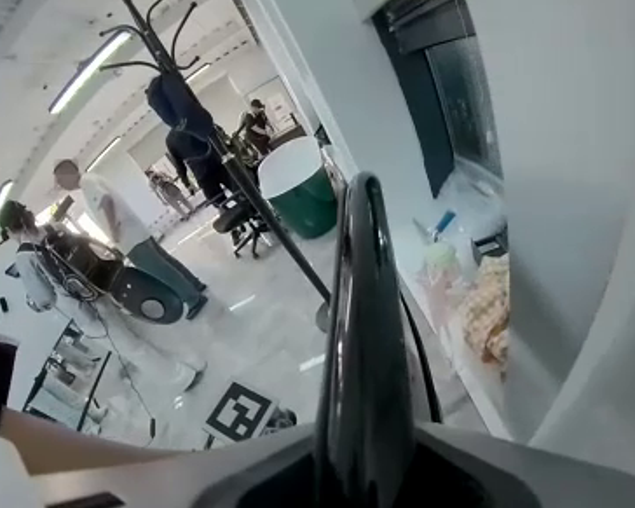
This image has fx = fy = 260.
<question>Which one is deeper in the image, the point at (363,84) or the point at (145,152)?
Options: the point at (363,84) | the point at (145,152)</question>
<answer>the point at (145,152)</answer>
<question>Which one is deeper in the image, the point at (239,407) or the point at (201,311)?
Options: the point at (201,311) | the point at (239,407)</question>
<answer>the point at (201,311)</answer>
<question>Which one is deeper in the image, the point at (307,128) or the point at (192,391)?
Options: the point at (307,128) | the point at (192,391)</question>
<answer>the point at (307,128)</answer>
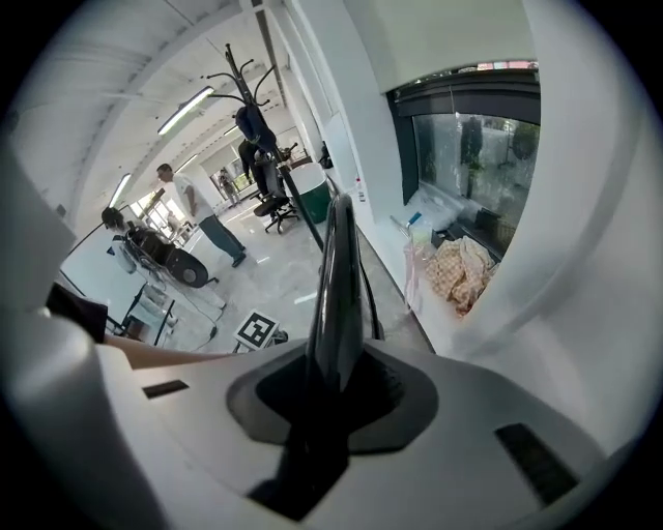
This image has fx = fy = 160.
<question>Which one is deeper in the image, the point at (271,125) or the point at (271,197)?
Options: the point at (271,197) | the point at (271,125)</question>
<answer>the point at (271,125)</answer>
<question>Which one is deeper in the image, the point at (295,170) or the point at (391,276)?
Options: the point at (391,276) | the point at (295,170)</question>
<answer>the point at (295,170)</answer>
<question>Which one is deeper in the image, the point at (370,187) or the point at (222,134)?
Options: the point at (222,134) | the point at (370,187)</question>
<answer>the point at (222,134)</answer>
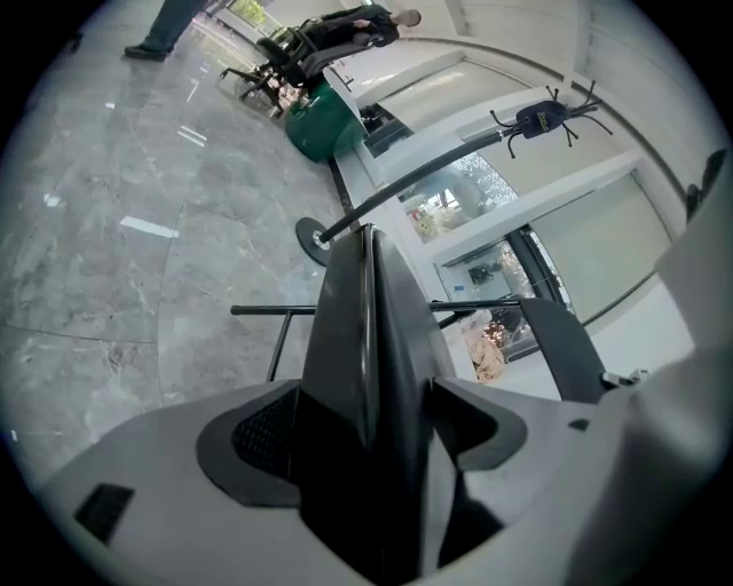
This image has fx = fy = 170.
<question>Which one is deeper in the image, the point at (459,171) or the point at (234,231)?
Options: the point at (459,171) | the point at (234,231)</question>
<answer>the point at (459,171)</answer>
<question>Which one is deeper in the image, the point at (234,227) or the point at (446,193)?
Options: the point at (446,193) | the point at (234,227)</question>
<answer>the point at (446,193)</answer>
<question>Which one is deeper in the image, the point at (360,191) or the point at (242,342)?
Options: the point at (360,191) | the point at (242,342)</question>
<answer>the point at (360,191)</answer>
